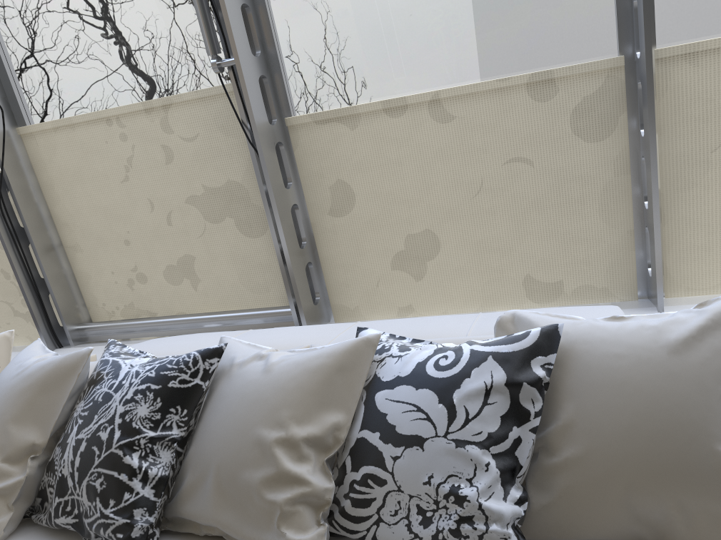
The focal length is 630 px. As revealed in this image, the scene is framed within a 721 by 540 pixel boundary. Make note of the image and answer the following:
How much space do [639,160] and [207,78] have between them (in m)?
1.96

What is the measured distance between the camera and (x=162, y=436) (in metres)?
1.60

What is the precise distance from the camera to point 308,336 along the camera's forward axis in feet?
7.12

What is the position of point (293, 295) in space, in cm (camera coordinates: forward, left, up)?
(307, 32, -12)

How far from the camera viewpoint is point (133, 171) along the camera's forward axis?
3182 millimetres

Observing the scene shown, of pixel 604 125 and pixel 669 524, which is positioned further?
pixel 604 125

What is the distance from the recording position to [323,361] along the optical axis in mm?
1561

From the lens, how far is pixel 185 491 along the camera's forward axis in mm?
1571

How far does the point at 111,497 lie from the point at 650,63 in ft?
7.12

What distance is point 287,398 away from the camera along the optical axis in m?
1.52

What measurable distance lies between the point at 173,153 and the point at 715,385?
2.56 metres

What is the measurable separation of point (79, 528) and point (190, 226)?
72.5 inches

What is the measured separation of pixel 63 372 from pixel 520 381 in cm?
126

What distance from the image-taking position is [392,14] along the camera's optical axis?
2.66 metres

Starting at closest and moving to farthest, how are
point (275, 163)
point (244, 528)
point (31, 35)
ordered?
point (244, 528) < point (275, 163) < point (31, 35)

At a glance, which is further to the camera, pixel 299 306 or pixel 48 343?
pixel 48 343

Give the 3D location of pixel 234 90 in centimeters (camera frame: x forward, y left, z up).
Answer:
(273, 54, 78)

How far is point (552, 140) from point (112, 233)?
7.44ft

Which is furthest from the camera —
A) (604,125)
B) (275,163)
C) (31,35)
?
(31,35)

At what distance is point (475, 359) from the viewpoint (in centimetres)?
143

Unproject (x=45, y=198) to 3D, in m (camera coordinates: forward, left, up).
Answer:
(3.38, 1.69, 0.38)

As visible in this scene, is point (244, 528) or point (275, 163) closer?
point (244, 528)

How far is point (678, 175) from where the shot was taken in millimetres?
2554
